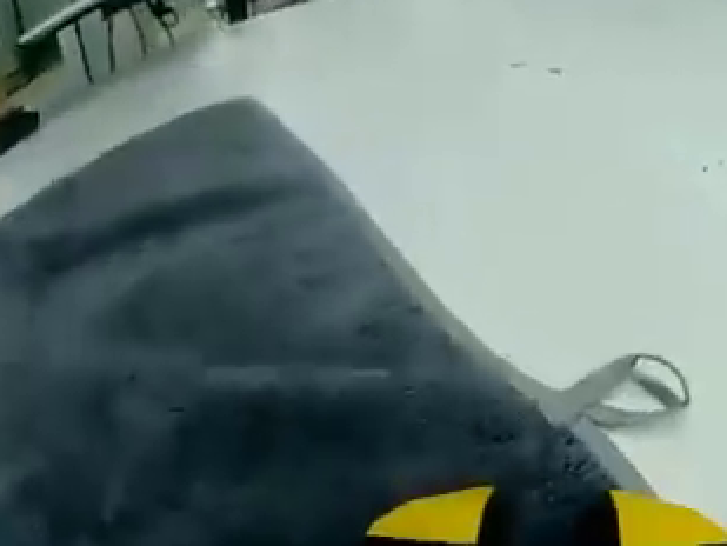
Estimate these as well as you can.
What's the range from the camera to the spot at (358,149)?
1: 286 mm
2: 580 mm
1: 286 mm
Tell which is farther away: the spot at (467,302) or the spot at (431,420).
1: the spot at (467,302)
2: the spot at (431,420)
1: the spot at (467,302)
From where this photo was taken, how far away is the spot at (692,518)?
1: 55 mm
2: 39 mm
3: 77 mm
3: 77 mm
